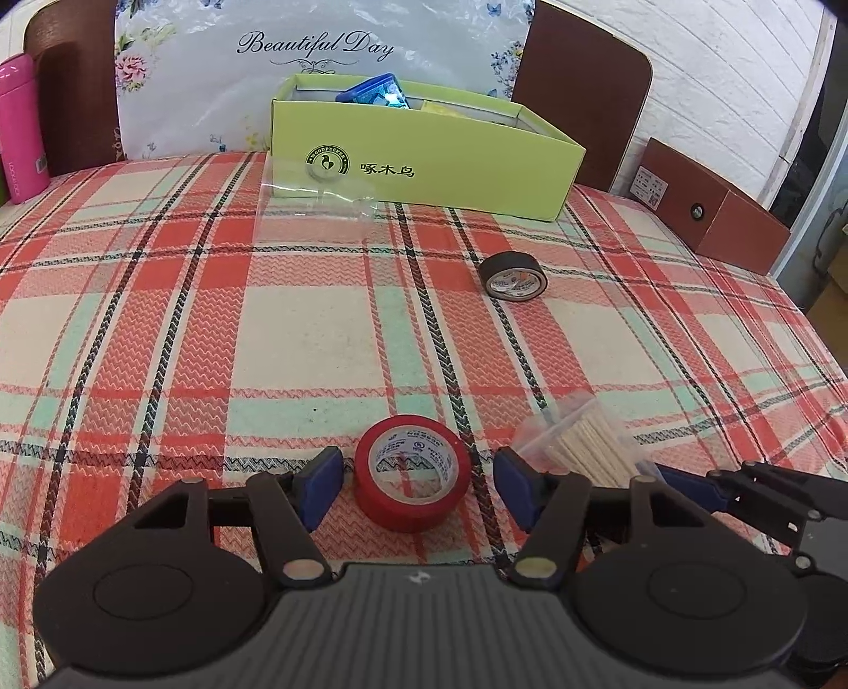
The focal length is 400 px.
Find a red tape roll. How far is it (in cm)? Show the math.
Pixel: (407, 434)
Edge pixels: (354, 473), (469, 473)
Apparent size = 469 − 354 = 115 px
Physical size ≈ 4.5 cm
Distance from the camera = focal length × physical size ÷ apparent size = 400 × 4.5 ÷ 115 = 15.7 cm
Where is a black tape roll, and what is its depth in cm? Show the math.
Pixel: (510, 276)
Edge pixels: (503, 251), (522, 301)
Apparent size = √((522 − 503)² + (301 − 251)²) = 53 px
Physical size ≈ 3.7 cm
Distance from the camera = focal length × physical size ÷ apparent size = 400 × 3.7 ÷ 53 = 27.9 cm
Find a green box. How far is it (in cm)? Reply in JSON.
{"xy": [498, 159], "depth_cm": 30.7}
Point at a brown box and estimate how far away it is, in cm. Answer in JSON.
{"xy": [714, 216], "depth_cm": 39.0}
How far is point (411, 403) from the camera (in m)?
0.192
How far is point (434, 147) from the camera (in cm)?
29.0
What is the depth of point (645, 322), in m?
0.295
